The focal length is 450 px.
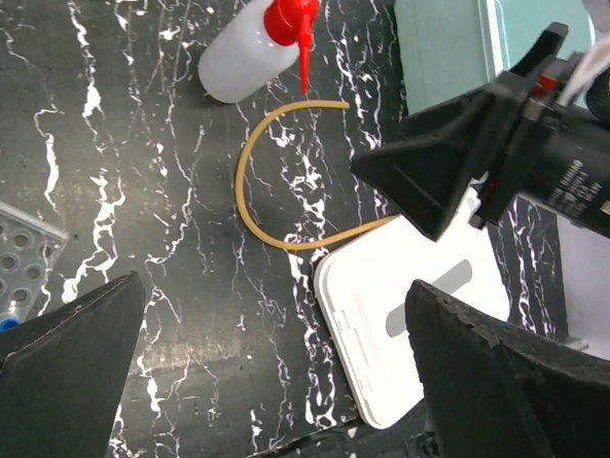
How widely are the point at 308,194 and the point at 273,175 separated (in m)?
0.047

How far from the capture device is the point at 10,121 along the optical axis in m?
0.335

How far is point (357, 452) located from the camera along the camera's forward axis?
19.97 inches

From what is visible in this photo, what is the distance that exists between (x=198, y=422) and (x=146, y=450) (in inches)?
1.96

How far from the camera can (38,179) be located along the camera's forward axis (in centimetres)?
34.4

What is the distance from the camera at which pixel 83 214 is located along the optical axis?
361mm

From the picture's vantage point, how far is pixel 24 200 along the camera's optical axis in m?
0.338

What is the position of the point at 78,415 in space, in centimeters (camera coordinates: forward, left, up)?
(9.9, 5.2, -4.3)

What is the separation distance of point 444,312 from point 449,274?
1.603ft

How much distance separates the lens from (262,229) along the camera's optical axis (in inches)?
17.92

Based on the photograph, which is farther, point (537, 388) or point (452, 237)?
point (452, 237)

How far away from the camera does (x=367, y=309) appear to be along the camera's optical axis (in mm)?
502

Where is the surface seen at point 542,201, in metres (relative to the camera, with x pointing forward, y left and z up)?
(0.252, -0.130, 0.015)

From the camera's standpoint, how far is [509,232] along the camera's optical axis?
27.25 inches

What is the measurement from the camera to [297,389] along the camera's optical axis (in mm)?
467

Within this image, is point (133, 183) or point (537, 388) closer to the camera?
point (537, 388)

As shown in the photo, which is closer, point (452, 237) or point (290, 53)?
point (290, 53)

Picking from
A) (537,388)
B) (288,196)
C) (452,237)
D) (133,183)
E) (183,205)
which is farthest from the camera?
(452,237)

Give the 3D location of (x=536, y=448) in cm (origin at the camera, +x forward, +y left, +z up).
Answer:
(7.6, -3.9, -3.7)

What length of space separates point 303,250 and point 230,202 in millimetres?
98

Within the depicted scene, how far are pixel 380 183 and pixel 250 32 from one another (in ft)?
0.535

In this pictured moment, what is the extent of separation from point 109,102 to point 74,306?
12.59 inches

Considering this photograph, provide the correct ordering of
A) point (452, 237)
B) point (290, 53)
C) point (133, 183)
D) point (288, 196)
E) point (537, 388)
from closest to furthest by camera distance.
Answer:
1. point (537, 388)
2. point (290, 53)
3. point (133, 183)
4. point (288, 196)
5. point (452, 237)
